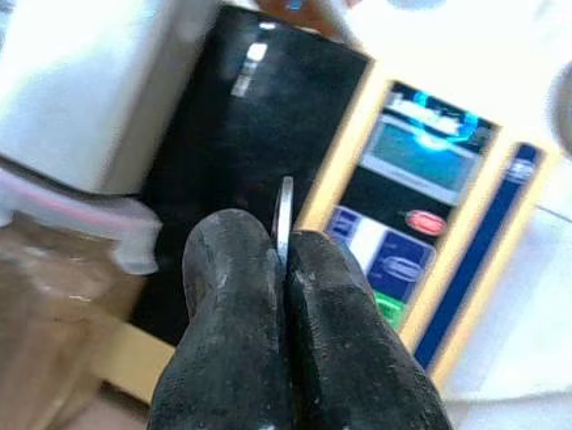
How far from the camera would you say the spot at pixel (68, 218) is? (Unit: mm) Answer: around 256 millimetres
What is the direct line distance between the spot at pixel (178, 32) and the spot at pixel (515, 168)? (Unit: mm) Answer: around 224 millimetres
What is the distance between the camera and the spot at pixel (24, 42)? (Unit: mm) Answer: around 261 millimetres
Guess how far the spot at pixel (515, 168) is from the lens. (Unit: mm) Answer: around 346 millimetres
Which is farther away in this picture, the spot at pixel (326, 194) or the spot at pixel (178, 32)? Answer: the spot at pixel (326, 194)
